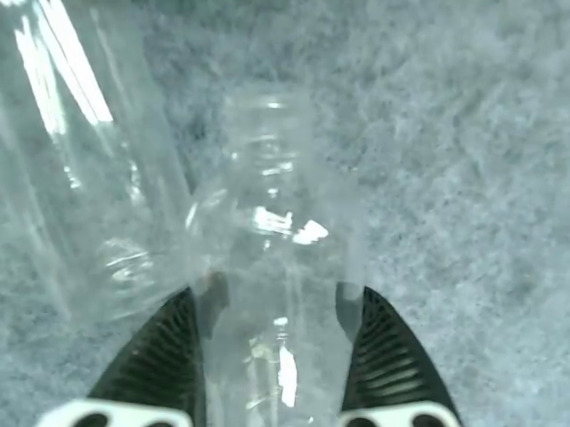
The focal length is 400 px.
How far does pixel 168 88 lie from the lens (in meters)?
0.12

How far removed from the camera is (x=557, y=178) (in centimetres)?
12.5

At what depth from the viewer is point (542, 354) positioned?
143 millimetres

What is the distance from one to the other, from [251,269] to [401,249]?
0.159 feet

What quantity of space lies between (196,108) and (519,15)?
0.09 m

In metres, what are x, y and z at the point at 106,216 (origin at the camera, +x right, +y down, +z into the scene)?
(-0.060, 0.001, 0.127)

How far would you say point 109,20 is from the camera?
0.11 meters

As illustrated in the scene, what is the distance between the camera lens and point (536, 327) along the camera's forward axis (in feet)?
0.46

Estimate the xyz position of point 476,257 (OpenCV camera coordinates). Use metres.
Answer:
(0.059, 0.014, 0.131)

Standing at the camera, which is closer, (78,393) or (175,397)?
(175,397)

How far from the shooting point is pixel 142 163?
122mm

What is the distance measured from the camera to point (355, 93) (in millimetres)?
116

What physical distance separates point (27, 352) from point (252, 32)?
132mm

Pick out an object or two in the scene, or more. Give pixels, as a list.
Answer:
- clear bottle [267, 222]

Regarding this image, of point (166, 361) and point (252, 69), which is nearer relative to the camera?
point (166, 361)

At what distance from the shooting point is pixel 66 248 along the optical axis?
5.13 inches

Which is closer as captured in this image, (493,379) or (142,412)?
(142,412)
